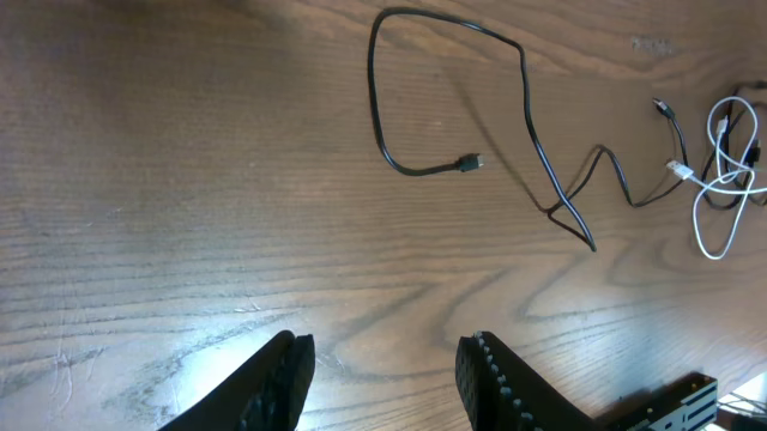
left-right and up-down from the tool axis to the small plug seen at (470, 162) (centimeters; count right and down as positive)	(7, 3)
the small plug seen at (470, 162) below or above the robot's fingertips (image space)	above
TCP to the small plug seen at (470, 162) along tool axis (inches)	9
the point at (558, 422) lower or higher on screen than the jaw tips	lower
